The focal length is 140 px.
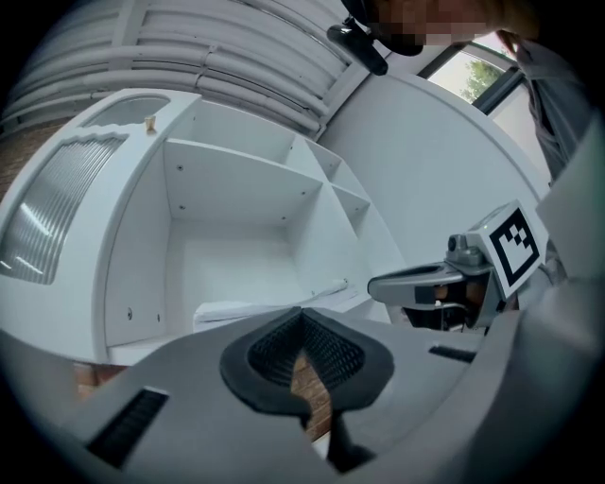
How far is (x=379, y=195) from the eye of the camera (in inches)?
34.07

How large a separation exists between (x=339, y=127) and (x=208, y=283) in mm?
1556

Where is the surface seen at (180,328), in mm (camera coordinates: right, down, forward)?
(-273, 198, 232)

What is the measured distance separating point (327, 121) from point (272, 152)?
1074mm

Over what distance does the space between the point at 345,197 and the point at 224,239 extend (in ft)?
1.396

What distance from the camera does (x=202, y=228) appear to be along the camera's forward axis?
1.220ft

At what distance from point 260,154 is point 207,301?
578mm

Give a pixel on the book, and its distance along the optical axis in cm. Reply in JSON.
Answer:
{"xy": [256, 309], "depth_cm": 14.9}

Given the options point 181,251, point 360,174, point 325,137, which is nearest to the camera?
point 181,251

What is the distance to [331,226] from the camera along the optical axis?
0.365 metres

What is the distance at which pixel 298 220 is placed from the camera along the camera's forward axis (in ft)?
1.596

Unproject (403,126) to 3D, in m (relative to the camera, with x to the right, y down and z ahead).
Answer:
(0.681, -0.770, 0.685)

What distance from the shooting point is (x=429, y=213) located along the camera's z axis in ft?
2.042

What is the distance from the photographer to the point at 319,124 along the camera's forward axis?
3.406 ft

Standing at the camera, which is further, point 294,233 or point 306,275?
point 294,233

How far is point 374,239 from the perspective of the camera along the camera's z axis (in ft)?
1.817

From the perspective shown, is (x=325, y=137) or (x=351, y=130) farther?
(x=325, y=137)

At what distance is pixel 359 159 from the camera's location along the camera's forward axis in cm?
98.2
